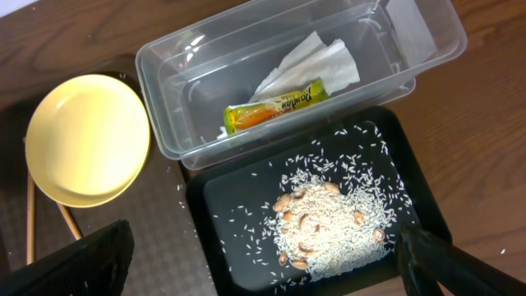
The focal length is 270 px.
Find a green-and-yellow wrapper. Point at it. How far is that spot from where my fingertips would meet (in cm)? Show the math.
Where the fingertips would meet: pixel (260, 244), depth: about 9.5 cm
Green-and-yellow wrapper: pixel (245, 115), depth: about 32.9 cm
Ahead = object depth - fingertip depth = 32.9 - 9.5 = 23.4 cm
Right of the fingertips: about -1.9 cm
Down from the fingertips: about -7.3 cm
Distance = sqrt(ahead^2 + right^2 + down^2) = sqrt(23.4^2 + (-1.9)^2 + (-7.3)^2) = 24.6 cm
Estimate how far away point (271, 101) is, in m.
0.33
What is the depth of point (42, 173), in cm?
37.9
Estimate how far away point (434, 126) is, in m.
0.34
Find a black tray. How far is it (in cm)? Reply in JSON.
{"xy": [225, 188], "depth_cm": 35.6}
